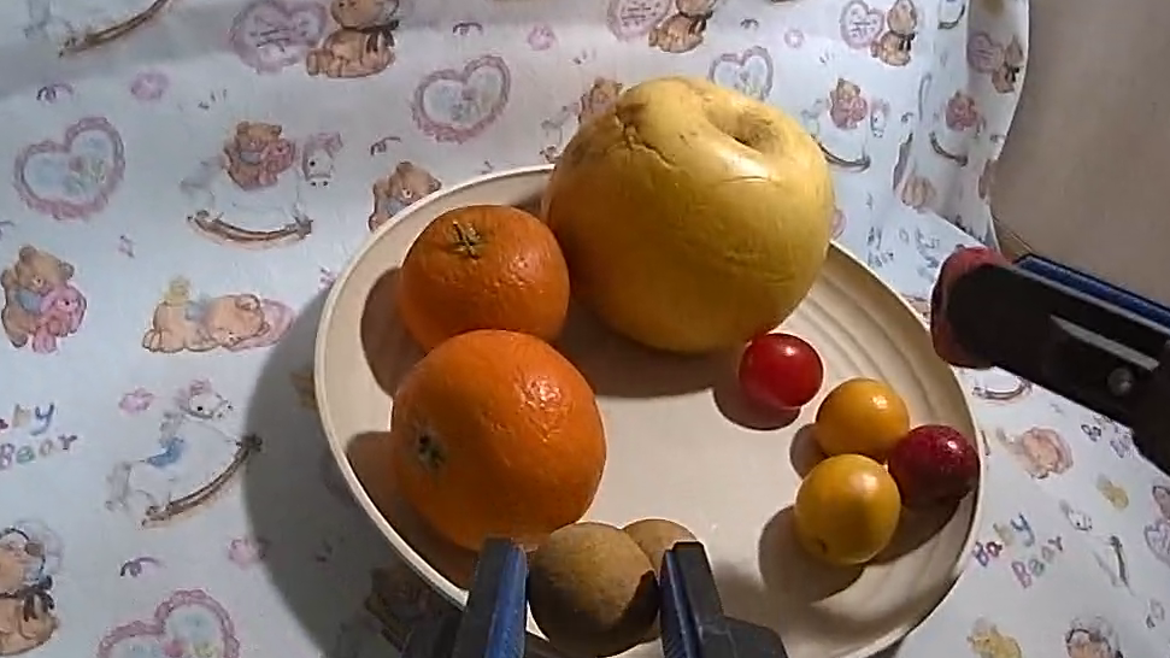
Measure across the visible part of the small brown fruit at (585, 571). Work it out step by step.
True span: about 2.3 cm
Edge pixels: (574, 524), (607, 655)
Span in the image = sqrt((607 - 574)^2 + (655 - 524)^2) = 135 px
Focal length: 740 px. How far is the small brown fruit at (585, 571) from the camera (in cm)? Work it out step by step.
Distance = focal length * true span / span in the image = 740 * 2.3 / 135 = 12.6 cm
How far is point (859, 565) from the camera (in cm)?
18.8
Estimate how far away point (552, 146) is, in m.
0.276
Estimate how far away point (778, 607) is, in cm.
17.7
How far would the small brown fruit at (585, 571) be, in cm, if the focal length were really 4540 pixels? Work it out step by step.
Distance = focal length * true span / span in the image = 4540 * 2.3 / 135 = 77.3 cm
